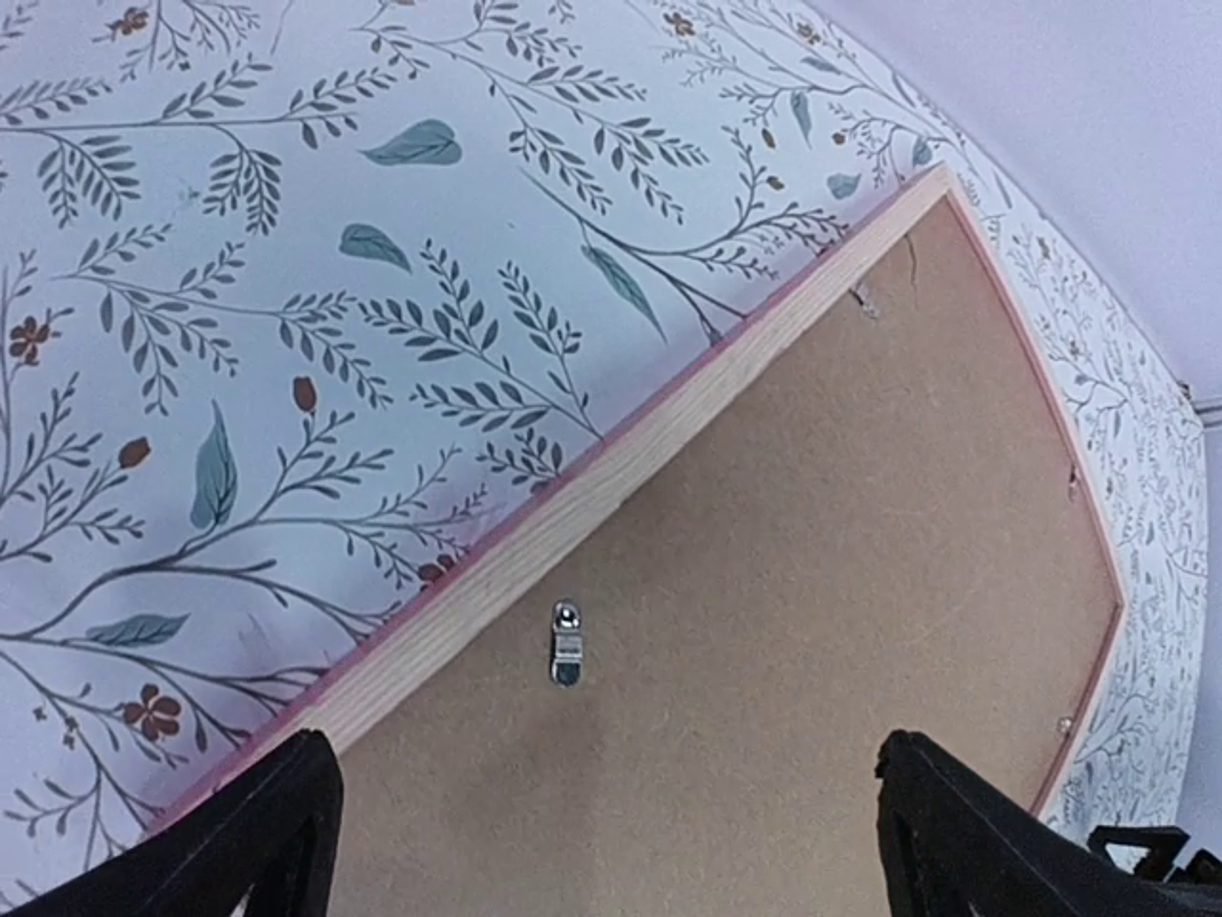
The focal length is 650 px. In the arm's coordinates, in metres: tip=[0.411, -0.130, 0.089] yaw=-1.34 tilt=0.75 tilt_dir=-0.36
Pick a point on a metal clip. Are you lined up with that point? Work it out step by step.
Metal clip: at (566, 616)
Going straight down, the gripper lands at: (476, 690)
Offset right in the image ≈ 0.026 m
Offset up in the image ≈ 0.019 m
Image right, in the arm's axes = (cos(yaw), sin(yaw)) = (cos(-1.34), sin(-1.34)) = (0.229, -0.973)
Image up, in the arm's axes = (-sin(yaw), cos(yaw)) = (0.973, 0.229)
Move = offset right × image right + offset up × image up = 0.026 × (0.229, -0.973) + 0.019 × (0.973, 0.229) = (0.024, -0.021) m
Target = tip + move = (0.411, -0.130) + (0.024, -0.021) = (0.435, -0.151) m
Length of the move = √(0.024² + (-0.021)²) = 0.032 m
Lined up (within 0.02 m)? 0.032 ≥ 0.02, so no
